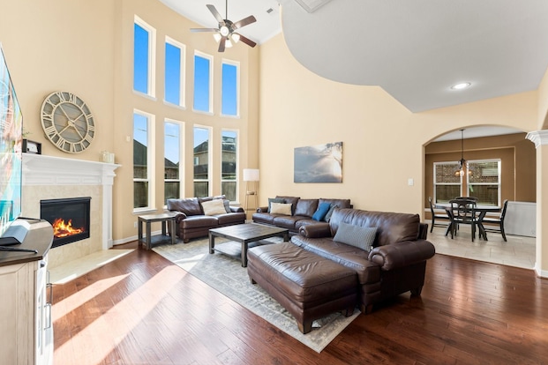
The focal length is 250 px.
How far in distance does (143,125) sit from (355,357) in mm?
5702

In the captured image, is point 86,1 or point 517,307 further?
point 86,1

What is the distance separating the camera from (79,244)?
396 centimetres

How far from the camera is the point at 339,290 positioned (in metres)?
2.14

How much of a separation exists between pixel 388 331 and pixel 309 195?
4.31 m

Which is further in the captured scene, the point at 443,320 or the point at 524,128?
the point at 524,128

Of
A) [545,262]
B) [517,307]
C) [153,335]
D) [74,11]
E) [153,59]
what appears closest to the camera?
[153,335]

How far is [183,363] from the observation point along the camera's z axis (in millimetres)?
1704

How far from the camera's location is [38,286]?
1.23 metres

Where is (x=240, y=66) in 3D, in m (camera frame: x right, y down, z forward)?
(-1.01, -3.49, 7.37)

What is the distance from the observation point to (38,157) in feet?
10.4

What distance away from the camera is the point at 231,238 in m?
3.69

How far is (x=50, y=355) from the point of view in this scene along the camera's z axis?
1.71 meters

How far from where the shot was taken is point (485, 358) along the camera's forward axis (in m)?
1.75

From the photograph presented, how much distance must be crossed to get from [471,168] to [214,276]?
27.5ft

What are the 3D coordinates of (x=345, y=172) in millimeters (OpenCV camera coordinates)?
(1595, -228, 5498)

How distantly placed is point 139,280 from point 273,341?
2033mm

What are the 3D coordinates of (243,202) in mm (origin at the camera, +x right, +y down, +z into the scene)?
(-900, 592, 7377)

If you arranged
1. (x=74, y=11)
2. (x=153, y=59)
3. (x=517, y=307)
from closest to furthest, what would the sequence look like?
(x=517, y=307) → (x=74, y=11) → (x=153, y=59)

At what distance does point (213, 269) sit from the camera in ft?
11.3

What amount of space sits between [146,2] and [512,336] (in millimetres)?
7667

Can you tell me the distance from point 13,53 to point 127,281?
10.8ft

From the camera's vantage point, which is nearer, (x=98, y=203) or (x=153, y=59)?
(x=98, y=203)
